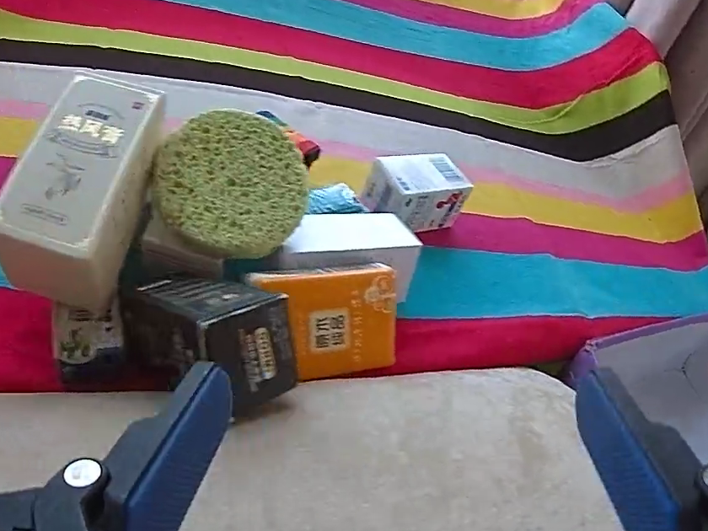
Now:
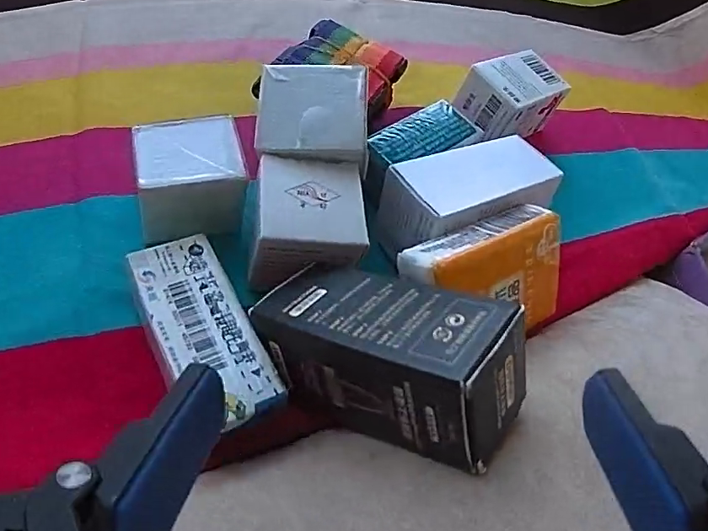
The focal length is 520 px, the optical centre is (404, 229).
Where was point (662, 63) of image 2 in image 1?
[618, 188]
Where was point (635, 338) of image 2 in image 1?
[455, 389]
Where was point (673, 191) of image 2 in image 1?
[587, 298]
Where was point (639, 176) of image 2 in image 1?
[547, 278]
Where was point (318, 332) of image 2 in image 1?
[147, 299]
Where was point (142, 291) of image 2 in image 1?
hidden
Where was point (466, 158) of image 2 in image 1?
[333, 221]
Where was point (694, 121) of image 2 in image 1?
[636, 241]
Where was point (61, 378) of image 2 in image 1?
out of view
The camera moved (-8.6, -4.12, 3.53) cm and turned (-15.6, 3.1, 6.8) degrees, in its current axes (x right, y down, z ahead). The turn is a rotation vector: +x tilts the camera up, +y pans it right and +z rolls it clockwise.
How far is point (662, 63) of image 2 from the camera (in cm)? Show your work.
In image 1: (618, 188)
Lens distortion: too large to triangulate
Depth by eye ~ 50.6 cm
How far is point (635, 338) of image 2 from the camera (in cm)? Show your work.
In image 1: (455, 389)
Lens distortion: too large to triangulate
Depth by eye ~ 20.9 cm
